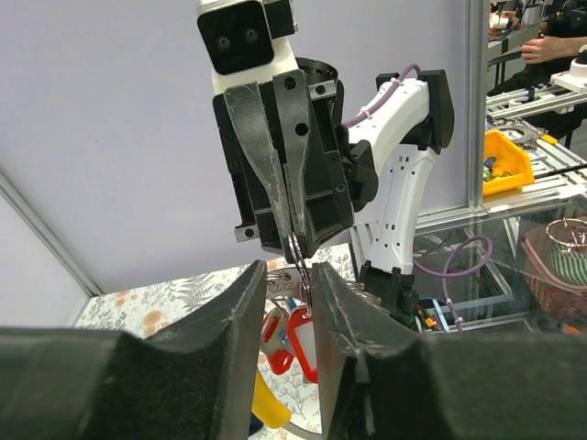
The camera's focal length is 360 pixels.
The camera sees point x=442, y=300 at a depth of 0.656m.
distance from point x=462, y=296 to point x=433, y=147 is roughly 0.296m
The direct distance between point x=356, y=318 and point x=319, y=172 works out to 0.143m.
